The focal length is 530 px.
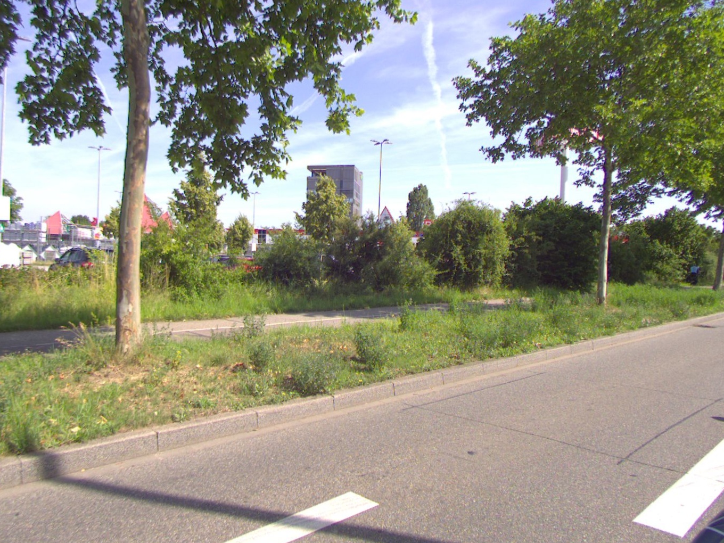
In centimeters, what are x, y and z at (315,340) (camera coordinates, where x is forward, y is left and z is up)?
(849, 75, -108)

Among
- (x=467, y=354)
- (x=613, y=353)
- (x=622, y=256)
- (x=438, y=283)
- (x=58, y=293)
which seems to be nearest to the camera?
(x=467, y=354)

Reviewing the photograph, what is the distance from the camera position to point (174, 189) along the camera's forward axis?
23596mm

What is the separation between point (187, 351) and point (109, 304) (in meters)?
6.18

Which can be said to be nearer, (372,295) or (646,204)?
(372,295)

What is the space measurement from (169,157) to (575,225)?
24809mm

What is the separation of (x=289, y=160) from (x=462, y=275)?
55.2 ft

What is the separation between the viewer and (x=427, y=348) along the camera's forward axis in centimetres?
826

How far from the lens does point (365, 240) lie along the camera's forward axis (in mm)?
19879

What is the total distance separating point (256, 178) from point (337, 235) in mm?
11224

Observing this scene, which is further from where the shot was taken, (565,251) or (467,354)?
(565,251)

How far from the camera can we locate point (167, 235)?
1520 cm

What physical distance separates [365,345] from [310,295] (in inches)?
419

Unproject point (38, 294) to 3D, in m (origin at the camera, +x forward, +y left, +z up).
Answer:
(11.05, 7.23, -0.50)

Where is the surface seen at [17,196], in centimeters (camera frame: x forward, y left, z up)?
(4702, 3292, 693)

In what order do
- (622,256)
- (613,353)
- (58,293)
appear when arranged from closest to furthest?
(613,353) < (58,293) < (622,256)

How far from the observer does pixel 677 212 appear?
160ft

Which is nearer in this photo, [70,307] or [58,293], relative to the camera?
[70,307]

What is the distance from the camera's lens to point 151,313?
12371 millimetres

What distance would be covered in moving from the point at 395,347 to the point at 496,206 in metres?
20.3

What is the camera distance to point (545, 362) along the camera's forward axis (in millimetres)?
8820

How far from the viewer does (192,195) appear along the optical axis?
878 inches

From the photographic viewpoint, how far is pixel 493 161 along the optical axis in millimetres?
17225
